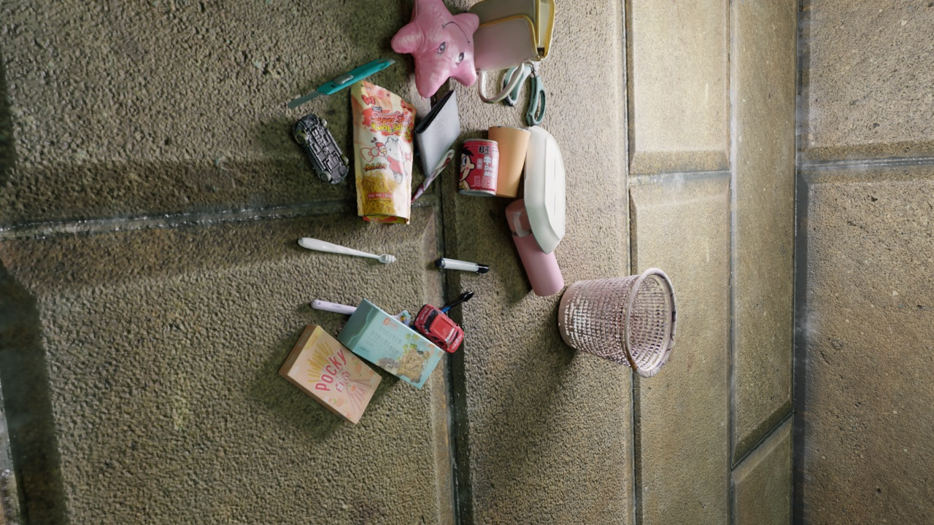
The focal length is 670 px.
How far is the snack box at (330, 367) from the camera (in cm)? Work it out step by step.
Edge pixels: (294, 346), (370, 400)
Real size ≈ 13.9 cm
Size in the image = sqrt((370 - 294)^2 + (400 - 346)^2) = 93 px
Depth = focal length * real size / size in the image = 670 * 13.9 / 93 = 100.1 cm
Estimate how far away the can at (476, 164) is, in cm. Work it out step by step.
Edge pixels: (478, 138), (478, 196)
Real size ≈ 10.1 cm
Size in the image = 196 - 138 = 58 px
Depth = focal length * real size / size in the image = 670 * 10.1 / 58 = 116.7 cm
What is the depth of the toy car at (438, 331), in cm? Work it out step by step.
Edge pixels: (417, 313), (460, 344)
Real size ≈ 9.0 cm
Size in the image = sqrt((460 - 417)^2 + (344 - 313)^2) = 53 px
Depth = focal length * real size / size in the image = 670 * 9.0 / 53 = 113.8 cm
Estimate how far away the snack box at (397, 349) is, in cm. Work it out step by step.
Edge pixels: (349, 318), (431, 373)
Real size ≈ 15.5 cm
Size in the image = sqrt((431 - 349)^2 + (373 - 318)^2) = 99 px
Depth = focal length * real size / size in the image = 670 * 15.5 / 99 = 104.9 cm
